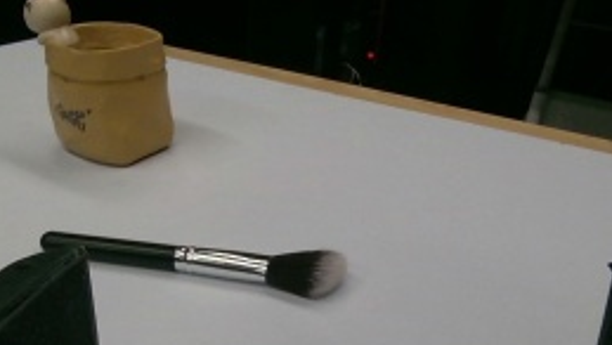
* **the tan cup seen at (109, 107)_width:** 2.9in
